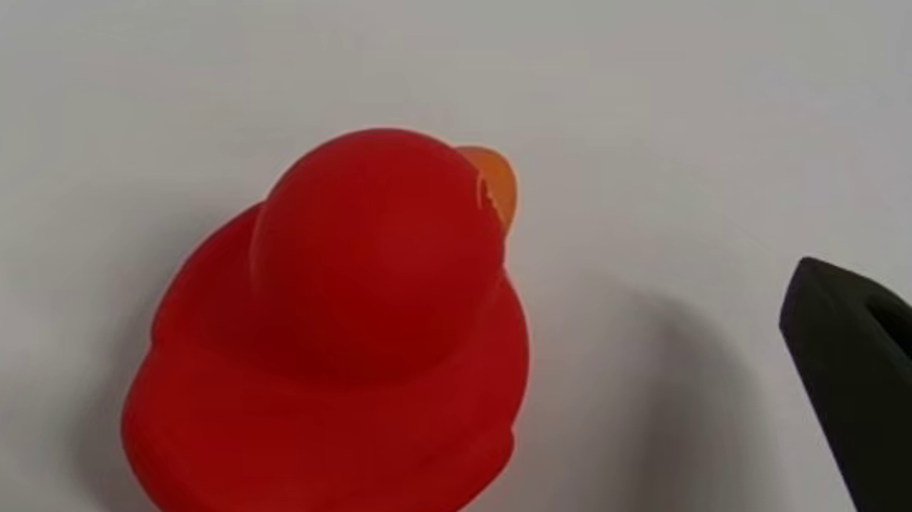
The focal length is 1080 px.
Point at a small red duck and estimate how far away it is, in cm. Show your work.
Position in the image: (330, 384)
Edges: (147, 356), (525, 325)
Span in pixels = sqrt((525 - 147)**2 + (356 - 325)**2) = 379 px
Real span ~ 4.5 cm
Distance from the camera = focal length * real span / span in pixels = 1080 * 4.5 / 379 = 12.8 cm
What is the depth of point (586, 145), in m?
0.15
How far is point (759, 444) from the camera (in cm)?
13.4
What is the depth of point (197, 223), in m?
0.16
